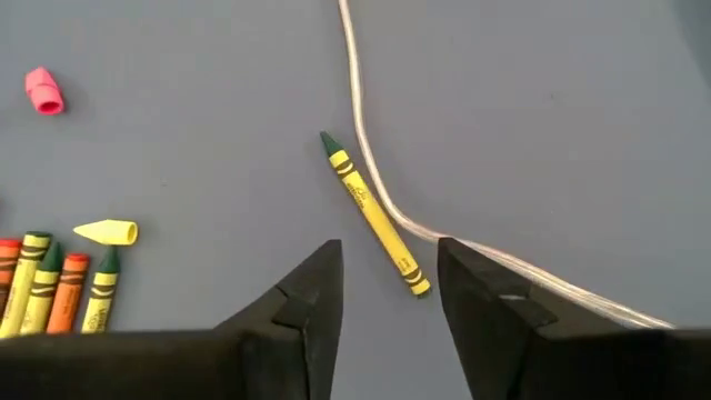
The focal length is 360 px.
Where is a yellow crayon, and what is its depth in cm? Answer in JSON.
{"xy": [341, 162], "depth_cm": 17.4}
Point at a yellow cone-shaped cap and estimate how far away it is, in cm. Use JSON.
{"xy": [112, 232], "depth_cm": 16.8}
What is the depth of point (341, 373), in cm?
17.3
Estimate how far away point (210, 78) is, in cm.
18.1
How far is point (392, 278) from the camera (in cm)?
17.7
